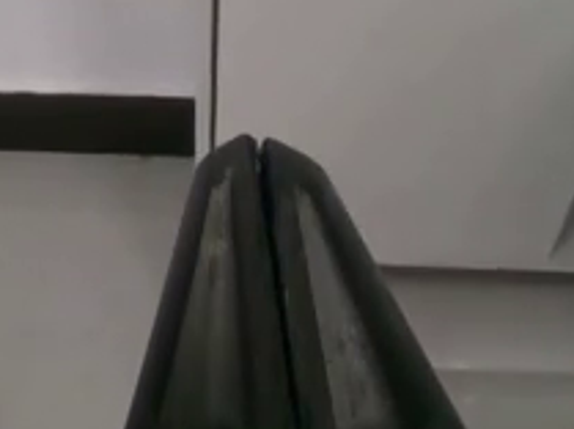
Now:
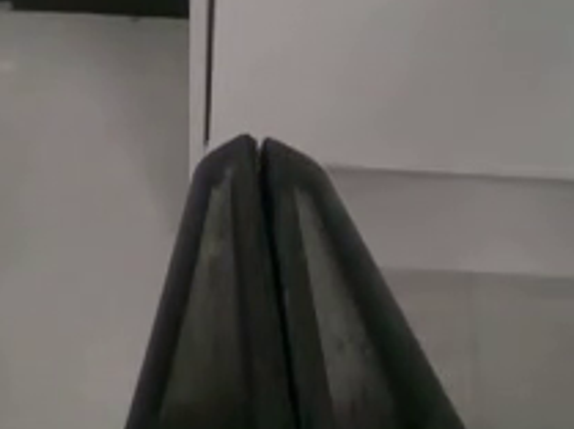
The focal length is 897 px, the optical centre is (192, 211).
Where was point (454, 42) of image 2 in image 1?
[420, 141]
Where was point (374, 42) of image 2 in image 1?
[352, 142]
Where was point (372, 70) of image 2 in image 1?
[351, 168]
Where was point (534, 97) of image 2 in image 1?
[493, 191]
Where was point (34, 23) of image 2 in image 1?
[52, 162]
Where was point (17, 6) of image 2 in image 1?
[37, 149]
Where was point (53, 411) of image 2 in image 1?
out of view
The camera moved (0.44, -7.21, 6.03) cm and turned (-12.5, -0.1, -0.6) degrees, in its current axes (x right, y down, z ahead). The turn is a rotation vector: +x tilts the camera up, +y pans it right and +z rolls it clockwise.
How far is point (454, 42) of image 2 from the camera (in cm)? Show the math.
Match in image 1: (420, 141)
Lens distortion: small
Corrected for the turn = (420, 141) rotated by (12.5, 0.1, 0.6) degrees = (433, -60)
Shift in y = -60 - 42 = -102 px
Pixels from centre = -60 - 211 = -271 px
Depth = (focal length × move down - pixels from centre × move ahead) / shift = (897 × (-7.21) - (-271) × 6.03) / (-102) = (-6467.37 - (-1634.13)) / (-102) = -4833.24 / (-102) = 47.4 cm
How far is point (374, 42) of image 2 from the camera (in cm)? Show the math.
Match in image 1: (352, 142)
Lens distortion: small
Corrected for the turn = (352, 142) rotated by (12.5, 0.1, 0.6) degrees = (362, -60)
Shift in y = -60 - 42 = -102 px
Pixels from centre = -60 - 211 = -271 px
Depth = (focal length × move down - pixels from centre × move ahead) / shift = (897 × (-7.21) - (-271) × 6.03) / (-102) = (-6467.37 - (-1634.13)) / (-102) = -4833.24 / (-102) = 47.4 cm
